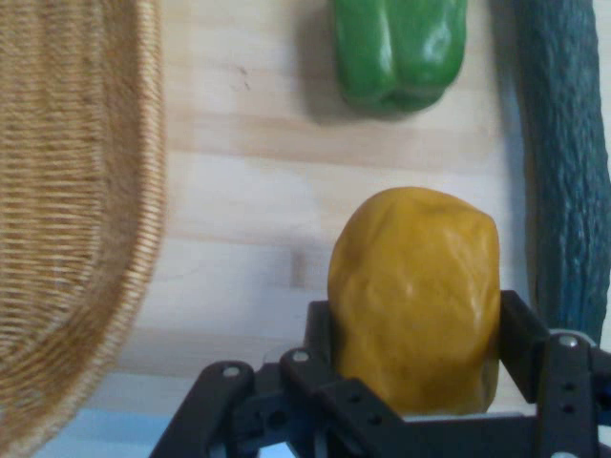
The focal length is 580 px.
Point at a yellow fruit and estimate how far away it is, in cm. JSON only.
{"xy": [414, 293], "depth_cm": 15.9}
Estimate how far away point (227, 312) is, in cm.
30.1
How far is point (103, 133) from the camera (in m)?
0.304
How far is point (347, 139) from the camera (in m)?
0.311
